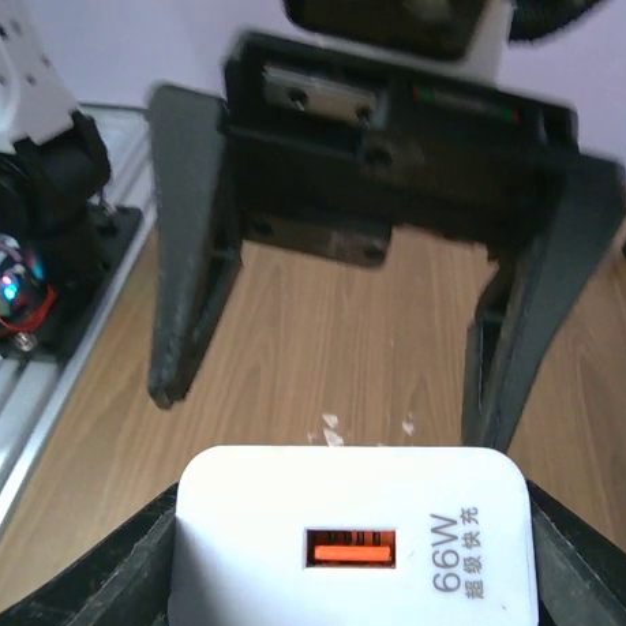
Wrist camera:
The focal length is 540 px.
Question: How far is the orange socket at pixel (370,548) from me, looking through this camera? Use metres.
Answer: 0.075

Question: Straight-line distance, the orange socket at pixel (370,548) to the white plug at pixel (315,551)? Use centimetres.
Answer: 0.8

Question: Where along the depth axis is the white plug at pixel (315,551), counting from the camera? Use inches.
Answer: 3.0

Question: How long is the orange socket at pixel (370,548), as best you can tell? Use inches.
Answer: 0.5

